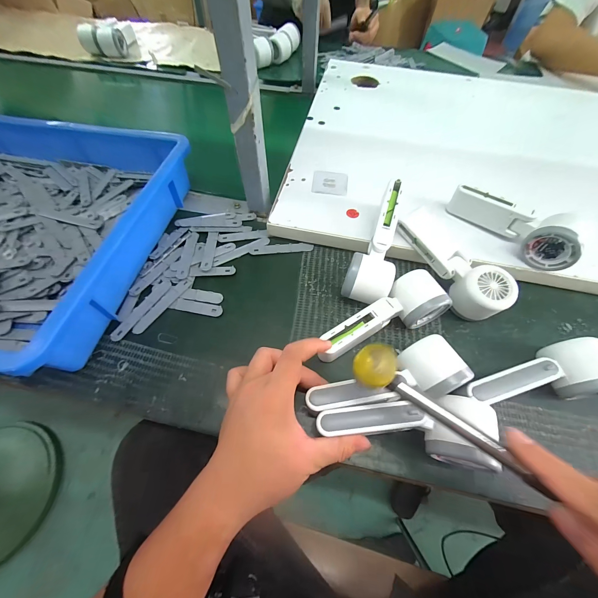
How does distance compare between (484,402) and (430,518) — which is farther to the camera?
(430,518)

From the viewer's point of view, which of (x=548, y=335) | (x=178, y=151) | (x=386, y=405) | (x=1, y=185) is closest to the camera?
(x=386, y=405)

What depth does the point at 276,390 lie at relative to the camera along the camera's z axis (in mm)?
227

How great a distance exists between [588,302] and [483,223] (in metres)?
0.178

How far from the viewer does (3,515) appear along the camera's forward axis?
925 mm

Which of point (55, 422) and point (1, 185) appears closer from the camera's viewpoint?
point (1, 185)

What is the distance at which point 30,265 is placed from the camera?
343 millimetres

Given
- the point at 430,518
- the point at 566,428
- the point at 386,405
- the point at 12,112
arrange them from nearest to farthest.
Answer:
the point at 386,405 → the point at 566,428 → the point at 430,518 → the point at 12,112

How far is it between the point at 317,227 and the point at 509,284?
25.0 cm

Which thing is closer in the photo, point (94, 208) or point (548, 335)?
point (548, 335)

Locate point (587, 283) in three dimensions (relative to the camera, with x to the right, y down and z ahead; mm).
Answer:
(390, -21, 355)

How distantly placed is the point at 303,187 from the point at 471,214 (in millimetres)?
253

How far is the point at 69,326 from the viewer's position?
0.842 feet

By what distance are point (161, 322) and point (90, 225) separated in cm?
19.2

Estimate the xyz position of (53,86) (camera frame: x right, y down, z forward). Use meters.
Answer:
(-1.160, -1.004, 1.244)

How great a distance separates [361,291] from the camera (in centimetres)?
32.1

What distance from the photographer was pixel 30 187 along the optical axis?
0.427 m

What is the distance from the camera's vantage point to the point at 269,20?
3.130 feet

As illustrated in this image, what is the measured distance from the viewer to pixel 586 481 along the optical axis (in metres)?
0.153

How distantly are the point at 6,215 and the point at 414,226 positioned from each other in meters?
0.629

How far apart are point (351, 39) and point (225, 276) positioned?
0.874 m

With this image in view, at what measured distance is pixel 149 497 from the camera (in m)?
0.312

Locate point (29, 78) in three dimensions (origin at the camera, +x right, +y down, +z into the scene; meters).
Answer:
(-1.182, -0.970, 1.154)
